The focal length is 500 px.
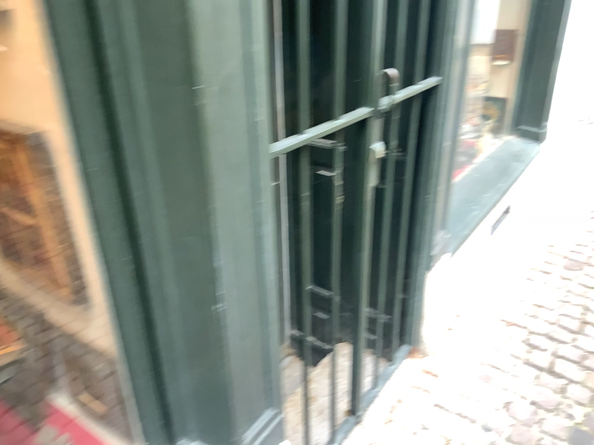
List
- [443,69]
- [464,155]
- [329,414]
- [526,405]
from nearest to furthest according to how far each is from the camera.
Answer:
1. [443,69]
2. [329,414]
3. [526,405]
4. [464,155]

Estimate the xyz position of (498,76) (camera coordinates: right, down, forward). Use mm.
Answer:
(1258, -890, 3012)

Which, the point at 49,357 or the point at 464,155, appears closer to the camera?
the point at 49,357

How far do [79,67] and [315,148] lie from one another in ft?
1.76

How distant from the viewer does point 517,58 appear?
2.92 m

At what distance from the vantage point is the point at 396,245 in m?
1.83

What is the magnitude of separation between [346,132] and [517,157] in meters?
2.01

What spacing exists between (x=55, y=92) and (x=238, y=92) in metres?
0.27

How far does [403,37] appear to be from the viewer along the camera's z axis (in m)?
1.48

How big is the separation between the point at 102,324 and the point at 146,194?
0.34 metres

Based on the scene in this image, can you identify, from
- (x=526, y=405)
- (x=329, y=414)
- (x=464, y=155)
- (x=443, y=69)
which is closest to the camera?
(x=443, y=69)

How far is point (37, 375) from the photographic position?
1262 mm

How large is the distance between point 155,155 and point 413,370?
148 centimetres

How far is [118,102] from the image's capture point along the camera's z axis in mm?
755

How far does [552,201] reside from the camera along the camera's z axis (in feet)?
10.6

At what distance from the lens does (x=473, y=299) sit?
7.55ft

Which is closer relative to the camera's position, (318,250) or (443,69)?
(318,250)

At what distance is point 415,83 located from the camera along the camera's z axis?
1.47 meters

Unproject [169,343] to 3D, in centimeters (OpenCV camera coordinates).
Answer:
(-24, 23, 95)

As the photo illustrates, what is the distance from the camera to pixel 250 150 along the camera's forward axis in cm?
84

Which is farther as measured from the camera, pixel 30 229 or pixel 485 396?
pixel 485 396

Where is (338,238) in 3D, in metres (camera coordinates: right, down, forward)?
(0.12, 0.04, 1.29)

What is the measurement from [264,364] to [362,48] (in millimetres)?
1036
